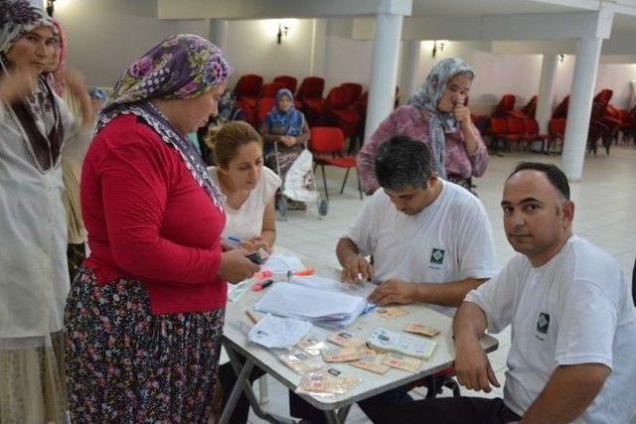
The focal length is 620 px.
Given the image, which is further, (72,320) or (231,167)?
(231,167)

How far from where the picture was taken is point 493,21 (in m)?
10.6

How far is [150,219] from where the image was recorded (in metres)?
1.46

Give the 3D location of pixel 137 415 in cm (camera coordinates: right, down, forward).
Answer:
(-49, 55, 169)

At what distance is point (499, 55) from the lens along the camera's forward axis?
50.5ft

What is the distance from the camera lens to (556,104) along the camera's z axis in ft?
54.3

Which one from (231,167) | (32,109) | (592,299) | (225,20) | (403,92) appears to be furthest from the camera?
(403,92)

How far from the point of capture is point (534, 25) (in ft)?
32.6

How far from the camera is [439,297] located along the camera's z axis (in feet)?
7.11

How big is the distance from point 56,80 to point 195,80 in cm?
115

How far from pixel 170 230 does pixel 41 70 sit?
1.01m

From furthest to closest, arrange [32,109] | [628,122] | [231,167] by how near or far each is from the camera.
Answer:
[628,122] → [231,167] → [32,109]

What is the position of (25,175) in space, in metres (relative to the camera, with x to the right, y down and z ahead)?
(-1.01, -0.13, 2.14)

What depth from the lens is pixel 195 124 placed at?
1.65 metres

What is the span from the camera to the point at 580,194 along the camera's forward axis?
30.1 ft

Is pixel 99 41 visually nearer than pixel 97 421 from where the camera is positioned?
No

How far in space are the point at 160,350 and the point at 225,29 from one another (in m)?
9.89

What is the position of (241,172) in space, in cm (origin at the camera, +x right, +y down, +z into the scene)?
(-32, -17, 261)

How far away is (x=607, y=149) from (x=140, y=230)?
600 inches

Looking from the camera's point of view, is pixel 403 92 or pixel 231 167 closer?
pixel 231 167

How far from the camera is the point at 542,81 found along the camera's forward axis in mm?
14219

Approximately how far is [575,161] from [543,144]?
4579 mm

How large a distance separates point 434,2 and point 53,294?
26.4ft
